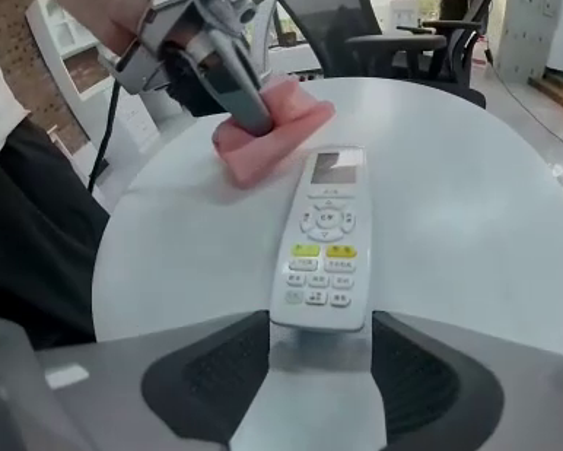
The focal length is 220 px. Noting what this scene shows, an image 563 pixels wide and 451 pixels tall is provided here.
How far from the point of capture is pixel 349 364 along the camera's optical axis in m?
0.101

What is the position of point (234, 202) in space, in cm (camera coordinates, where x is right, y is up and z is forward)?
(-4.3, 2.1, 20.1)

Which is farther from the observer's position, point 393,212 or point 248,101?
point 248,101

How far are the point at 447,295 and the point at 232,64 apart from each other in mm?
229

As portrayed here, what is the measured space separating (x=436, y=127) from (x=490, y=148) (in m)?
0.064

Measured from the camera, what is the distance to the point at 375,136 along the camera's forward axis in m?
0.209

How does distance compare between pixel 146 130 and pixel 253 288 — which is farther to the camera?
pixel 146 130

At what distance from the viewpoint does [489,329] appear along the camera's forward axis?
0.269 feet

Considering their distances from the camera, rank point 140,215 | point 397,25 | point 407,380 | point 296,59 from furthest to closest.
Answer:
point 296,59
point 397,25
point 140,215
point 407,380

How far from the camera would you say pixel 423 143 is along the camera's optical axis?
0.182m

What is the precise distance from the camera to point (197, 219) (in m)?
0.200

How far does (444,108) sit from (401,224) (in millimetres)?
206

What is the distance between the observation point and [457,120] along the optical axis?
0.626 ft

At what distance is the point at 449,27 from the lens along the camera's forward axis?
49.4cm

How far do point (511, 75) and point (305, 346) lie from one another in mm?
3544

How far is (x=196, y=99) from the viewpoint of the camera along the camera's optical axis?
210mm

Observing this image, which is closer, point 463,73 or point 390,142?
point 390,142

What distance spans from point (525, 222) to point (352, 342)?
6.00 inches

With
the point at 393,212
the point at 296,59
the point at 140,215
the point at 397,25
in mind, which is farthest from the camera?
the point at 296,59

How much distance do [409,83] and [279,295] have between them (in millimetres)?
368

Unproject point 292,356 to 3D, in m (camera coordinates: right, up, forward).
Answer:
(0.004, -0.073, 0.114)

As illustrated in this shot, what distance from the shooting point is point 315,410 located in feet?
0.295

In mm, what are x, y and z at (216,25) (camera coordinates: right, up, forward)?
(-63, 168, 147)
